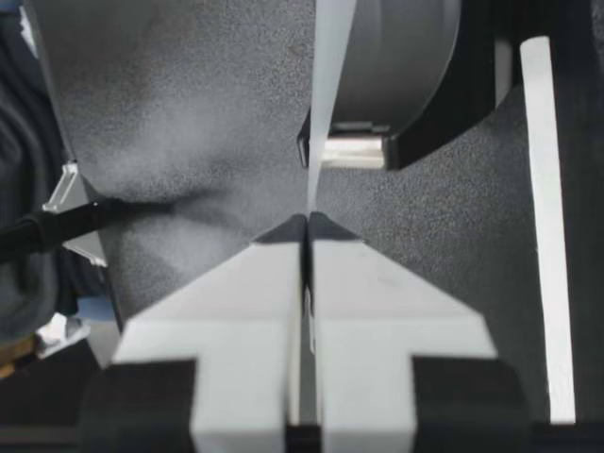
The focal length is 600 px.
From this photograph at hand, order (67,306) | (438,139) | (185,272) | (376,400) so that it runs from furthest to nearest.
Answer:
1. (67,306)
2. (185,272)
3. (438,139)
4. (376,400)

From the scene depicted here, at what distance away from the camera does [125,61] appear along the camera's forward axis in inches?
12.96

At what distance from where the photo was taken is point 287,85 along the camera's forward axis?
25.9cm

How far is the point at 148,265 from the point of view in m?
0.382

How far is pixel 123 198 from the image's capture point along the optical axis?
1.229 ft

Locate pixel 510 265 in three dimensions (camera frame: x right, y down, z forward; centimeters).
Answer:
(7.6, 1.1, 21.7)

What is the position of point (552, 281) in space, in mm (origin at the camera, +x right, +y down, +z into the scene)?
(88, 16, 208)

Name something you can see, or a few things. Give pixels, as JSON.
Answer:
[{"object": "tape", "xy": [326, 93]}]

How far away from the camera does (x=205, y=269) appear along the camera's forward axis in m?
0.344

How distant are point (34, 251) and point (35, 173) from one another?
13.16 inches

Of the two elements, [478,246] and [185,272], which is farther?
[185,272]

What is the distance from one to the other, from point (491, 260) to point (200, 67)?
16.5cm

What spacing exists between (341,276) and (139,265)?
32.6 centimetres

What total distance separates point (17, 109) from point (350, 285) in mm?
659

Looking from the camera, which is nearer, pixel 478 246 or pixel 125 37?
pixel 478 246

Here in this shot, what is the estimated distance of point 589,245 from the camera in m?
0.196

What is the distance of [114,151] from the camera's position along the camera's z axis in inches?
14.31

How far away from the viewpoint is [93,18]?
1.097 feet
